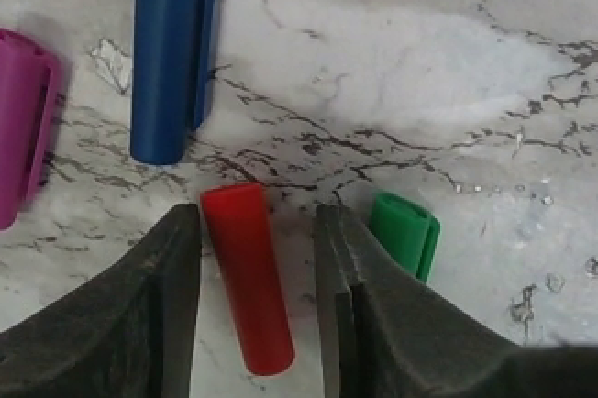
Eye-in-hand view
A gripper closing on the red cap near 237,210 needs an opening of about 1.0 centimeters.
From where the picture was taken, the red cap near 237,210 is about 14.2 centimeters away.
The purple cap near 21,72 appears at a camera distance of 13.9 centimeters.
